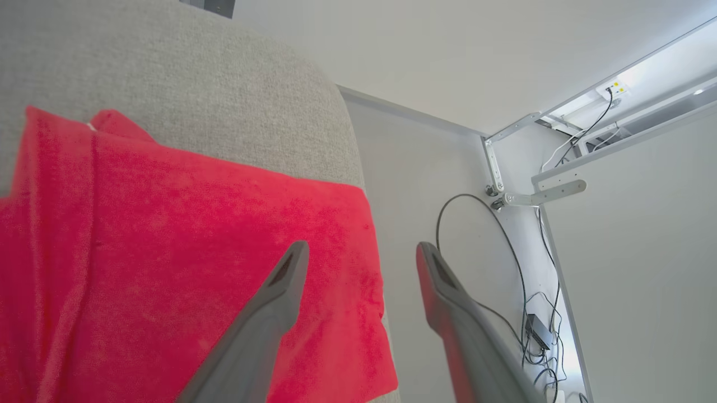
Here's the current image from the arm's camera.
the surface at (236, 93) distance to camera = 10 inches
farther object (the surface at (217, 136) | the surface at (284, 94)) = the surface at (284, 94)
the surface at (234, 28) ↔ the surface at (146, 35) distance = 3 inches
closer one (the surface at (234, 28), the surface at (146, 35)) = the surface at (146, 35)
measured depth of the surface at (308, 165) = 10 inches
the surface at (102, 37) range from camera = 8 inches
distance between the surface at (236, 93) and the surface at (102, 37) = 4 inches
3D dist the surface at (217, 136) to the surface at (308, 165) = 3 inches
